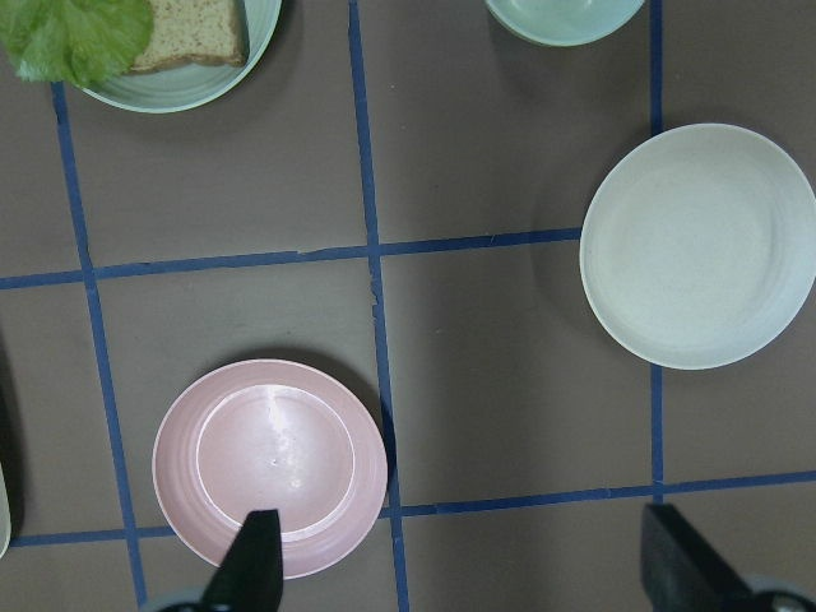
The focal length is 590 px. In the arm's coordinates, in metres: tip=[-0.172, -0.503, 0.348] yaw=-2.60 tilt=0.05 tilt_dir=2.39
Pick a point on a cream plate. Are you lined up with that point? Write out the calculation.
Cream plate: pixel (700, 246)
Spot straight below the gripper: (419, 309)
Gap right in the image ~ 0.240 m
Gap up in the image ~ 0.054 m
Image right, in the arm's axes = (cos(yaw), sin(yaw)) = (cos(-2.60), sin(-2.60)) = (-0.857, -0.516)
Image up, in the arm's axes = (-sin(yaw), cos(yaw)) = (0.516, -0.857)
Move = gap right * image right + gap up * image up = 0.240 * (-0.857, -0.516) + 0.054 * (0.516, -0.857) = (-0.178, -0.170) m
Goal = tip + move = (-0.172, -0.503) + (-0.178, -0.170) = (-0.350, -0.673) m
Length of the move = sqrt((-0.178)**2 + (-0.170)**2) = 0.246 m
Lined up (within 0.02 m)? 0.246 >= 0.02, so no
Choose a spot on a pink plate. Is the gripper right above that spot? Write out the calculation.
Pink plate: pixel (270, 468)
Spot straight below the gripper: (419, 309)
Gap right in the image ~ -0.135 m
Gap up in the image ~ -0.145 m
Image right, in the arm's axes = (cos(yaw), sin(yaw)) = (cos(-2.60), sin(-2.60)) = (-0.857, -0.516)
Image up, in the arm's axes = (-sin(yaw), cos(yaw)) = (0.516, -0.857)
Move = gap right * image right + gap up * image up = -0.135 * (-0.857, -0.516) + (-0.145) * (0.516, -0.857) = (0.041, 0.194) m
Goal = tip + move = (-0.172, -0.503) + (0.041, 0.194) = (-0.131, -0.309) m
Length of the move = sqrt(0.041**2 + 0.194**2) = 0.198 m
Lined up (within 0.02 m)? 0.198 >= 0.02, so no
